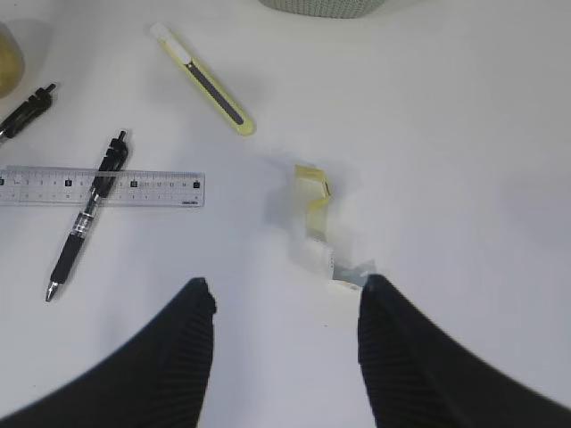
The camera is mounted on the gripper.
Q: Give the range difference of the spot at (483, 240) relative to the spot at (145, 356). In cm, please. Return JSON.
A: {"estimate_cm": 28.5}
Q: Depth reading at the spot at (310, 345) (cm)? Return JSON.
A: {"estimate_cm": 34.5}
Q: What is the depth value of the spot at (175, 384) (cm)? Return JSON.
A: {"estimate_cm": 8.1}
